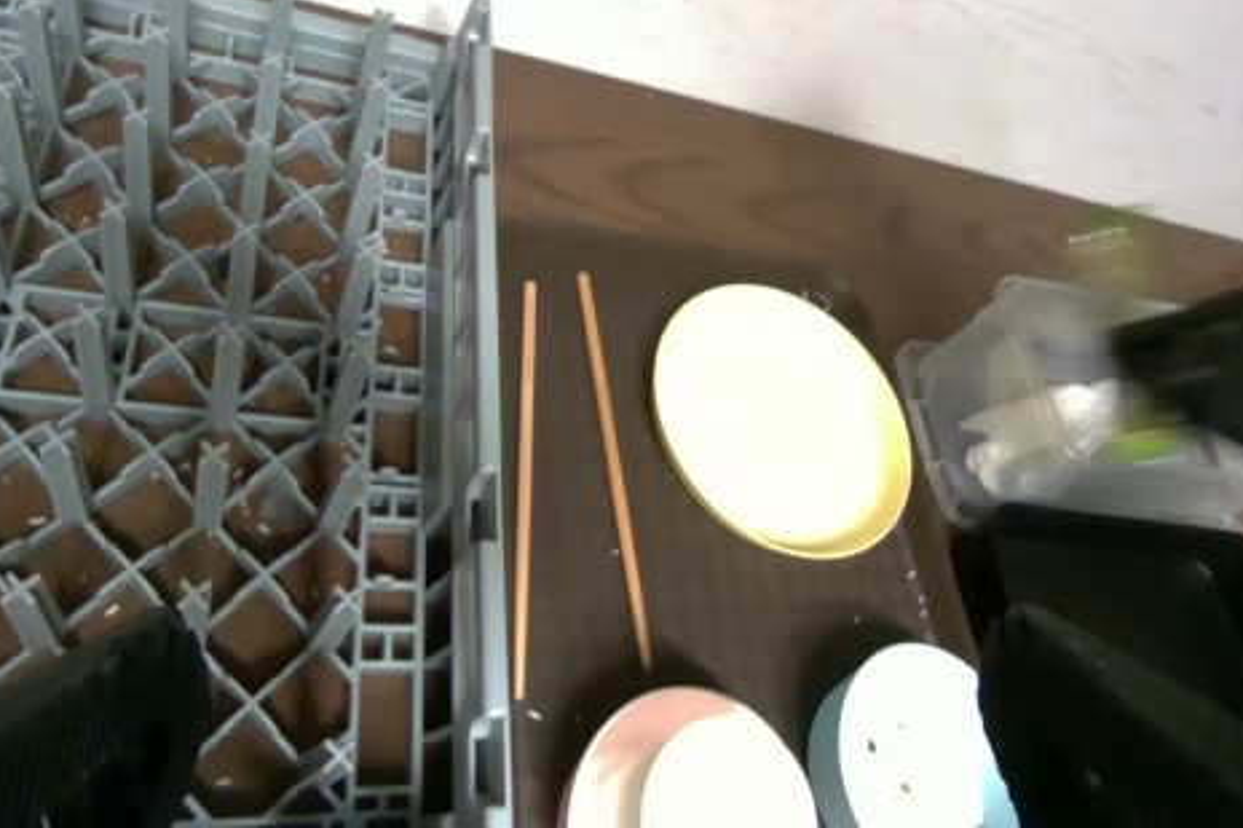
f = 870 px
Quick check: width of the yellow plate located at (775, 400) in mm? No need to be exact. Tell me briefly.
roughly 185 mm
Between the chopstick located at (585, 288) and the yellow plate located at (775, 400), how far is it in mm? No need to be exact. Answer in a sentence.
They're about 143 mm apart.
